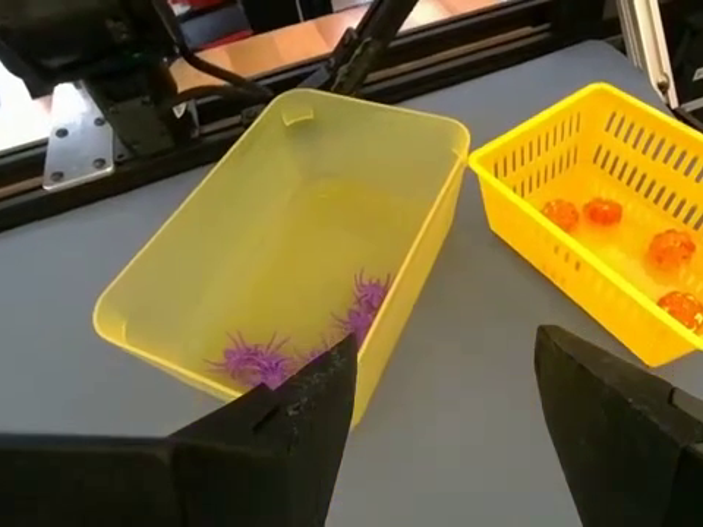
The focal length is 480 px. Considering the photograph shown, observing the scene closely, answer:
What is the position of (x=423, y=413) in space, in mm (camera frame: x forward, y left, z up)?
(236, -37, -76)

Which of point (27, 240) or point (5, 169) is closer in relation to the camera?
point (27, 240)

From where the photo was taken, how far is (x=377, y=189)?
32.6 cm

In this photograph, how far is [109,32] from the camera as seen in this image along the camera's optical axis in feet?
0.944

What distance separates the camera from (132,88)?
325 millimetres

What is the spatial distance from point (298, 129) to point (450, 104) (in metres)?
0.134

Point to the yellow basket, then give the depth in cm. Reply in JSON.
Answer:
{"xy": [668, 220], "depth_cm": 27.5}

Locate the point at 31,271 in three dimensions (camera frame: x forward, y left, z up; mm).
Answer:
(337, 214, -6)

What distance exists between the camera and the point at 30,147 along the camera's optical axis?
1.309 feet

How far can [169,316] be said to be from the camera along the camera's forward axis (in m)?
0.258

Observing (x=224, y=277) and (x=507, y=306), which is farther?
(x=224, y=277)

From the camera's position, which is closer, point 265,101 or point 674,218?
point 674,218

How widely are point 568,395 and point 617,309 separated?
161 mm

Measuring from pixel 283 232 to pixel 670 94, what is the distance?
1.009 feet

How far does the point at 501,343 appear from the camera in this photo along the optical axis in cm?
25.1

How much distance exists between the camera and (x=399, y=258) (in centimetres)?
29.2

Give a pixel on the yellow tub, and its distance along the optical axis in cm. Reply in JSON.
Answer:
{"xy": [289, 236], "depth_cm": 31.7}

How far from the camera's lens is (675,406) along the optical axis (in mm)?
65

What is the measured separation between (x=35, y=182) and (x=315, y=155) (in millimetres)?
216
